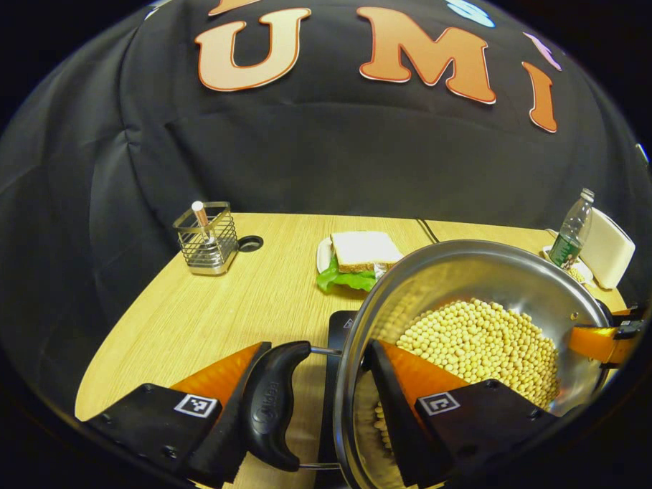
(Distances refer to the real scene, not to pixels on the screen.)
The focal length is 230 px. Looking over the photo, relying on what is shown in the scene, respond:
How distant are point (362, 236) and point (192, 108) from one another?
0.56 m

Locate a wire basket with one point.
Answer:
(206,238)

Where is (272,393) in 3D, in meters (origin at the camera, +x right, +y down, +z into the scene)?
(-0.022, 0.076, 0.080)

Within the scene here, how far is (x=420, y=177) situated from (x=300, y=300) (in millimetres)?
435

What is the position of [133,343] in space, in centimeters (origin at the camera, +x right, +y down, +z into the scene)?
(-25.8, 15.5, 19.8)

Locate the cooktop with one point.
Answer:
(338, 325)

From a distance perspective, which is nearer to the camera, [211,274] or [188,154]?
[211,274]

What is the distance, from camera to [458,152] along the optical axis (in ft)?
1.47

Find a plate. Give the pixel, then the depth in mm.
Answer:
(324,256), 382 mm

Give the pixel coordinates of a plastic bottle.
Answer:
(572, 229)

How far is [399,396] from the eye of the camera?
0.245 feet

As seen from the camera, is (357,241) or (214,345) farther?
(357,241)

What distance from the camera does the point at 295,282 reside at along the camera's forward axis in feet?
1.12

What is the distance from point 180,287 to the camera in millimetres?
312

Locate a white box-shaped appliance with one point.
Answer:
(608, 250)

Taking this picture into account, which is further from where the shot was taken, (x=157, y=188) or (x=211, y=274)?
(x=157, y=188)

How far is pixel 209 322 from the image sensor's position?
0.26 metres

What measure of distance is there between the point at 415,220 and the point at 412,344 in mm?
419

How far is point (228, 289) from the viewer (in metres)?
0.32

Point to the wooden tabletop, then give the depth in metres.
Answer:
(228,311), 0.280 metres

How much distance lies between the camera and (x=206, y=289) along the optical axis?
31.5cm

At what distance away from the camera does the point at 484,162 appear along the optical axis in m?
0.43

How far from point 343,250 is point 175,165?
55.7 cm
